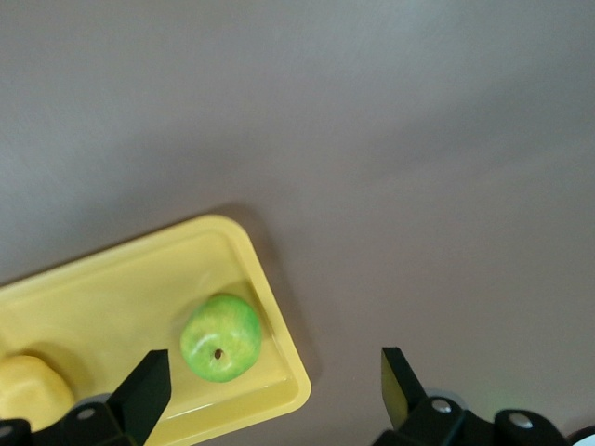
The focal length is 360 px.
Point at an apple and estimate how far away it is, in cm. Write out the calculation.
Location: (221, 334)
Opposite edges: (189, 365), (255, 312)
Size in pixels = √((255 - 189)² + (365 - 312)²) = 85 px
Real size ≈ 7.8 cm
Depth = focal length · real size / size in pixels = 360 · 7.8 / 85 = 33.0 cm
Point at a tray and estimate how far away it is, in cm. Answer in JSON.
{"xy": [91, 315], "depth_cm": 38.5}
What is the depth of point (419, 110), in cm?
34.7
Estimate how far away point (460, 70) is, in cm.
33.8
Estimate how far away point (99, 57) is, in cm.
30.6
